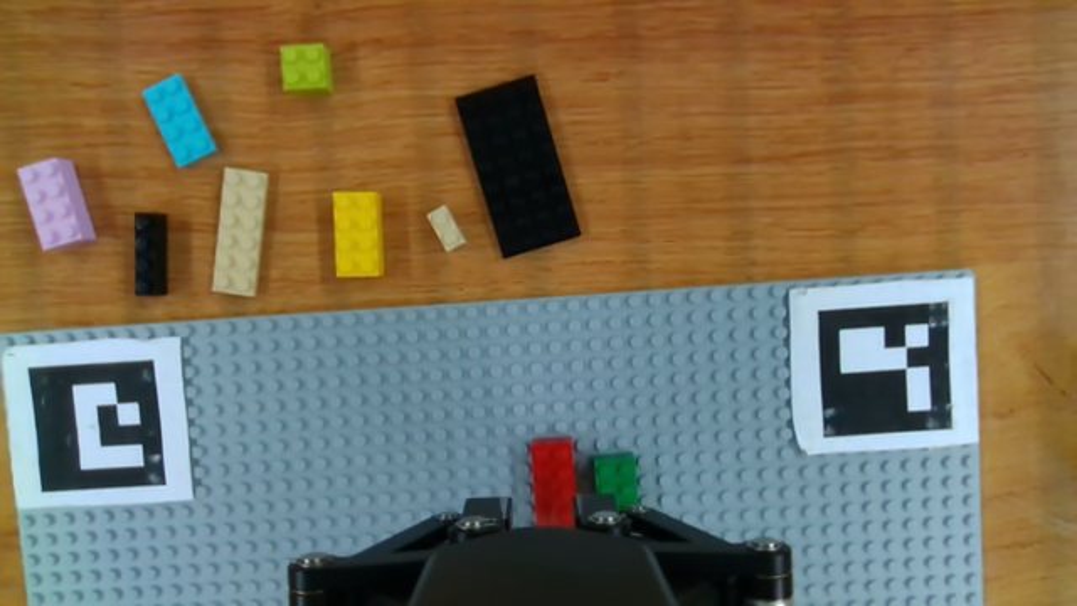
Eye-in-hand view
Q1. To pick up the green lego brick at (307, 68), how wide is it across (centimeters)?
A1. about 1.8 cm

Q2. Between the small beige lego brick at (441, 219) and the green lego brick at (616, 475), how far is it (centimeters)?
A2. about 11.9 cm

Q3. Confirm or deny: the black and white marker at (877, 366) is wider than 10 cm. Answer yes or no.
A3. no

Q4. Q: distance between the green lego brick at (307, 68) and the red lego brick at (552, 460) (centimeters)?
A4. about 17.4 cm

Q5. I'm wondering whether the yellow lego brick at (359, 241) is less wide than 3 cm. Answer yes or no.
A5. yes

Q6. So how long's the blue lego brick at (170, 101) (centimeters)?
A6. about 3.2 cm

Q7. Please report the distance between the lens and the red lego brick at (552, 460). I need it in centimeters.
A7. about 29.2 cm

